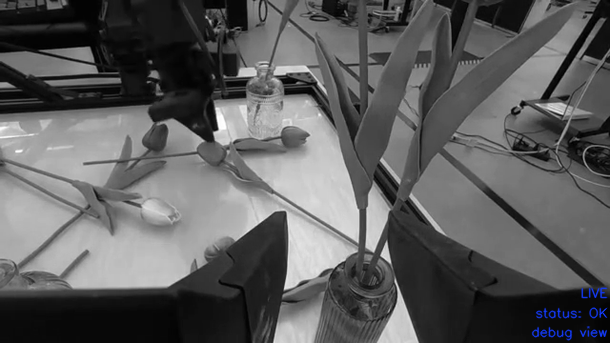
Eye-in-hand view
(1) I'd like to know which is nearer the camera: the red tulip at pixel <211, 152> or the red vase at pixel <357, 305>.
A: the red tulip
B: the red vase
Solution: B
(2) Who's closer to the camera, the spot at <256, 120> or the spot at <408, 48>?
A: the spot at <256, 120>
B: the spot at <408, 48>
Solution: B
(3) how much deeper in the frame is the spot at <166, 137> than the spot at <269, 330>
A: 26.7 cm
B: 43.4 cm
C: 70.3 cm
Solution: B
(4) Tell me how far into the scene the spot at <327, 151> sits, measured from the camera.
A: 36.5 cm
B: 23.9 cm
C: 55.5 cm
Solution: C
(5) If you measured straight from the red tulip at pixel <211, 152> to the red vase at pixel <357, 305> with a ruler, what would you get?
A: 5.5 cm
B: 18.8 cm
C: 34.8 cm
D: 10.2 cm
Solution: C
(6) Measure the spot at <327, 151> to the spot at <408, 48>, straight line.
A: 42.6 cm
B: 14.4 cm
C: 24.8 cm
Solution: A
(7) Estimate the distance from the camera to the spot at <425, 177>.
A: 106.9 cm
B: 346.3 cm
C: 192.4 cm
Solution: C
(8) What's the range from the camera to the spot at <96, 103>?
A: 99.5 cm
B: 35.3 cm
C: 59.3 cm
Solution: C
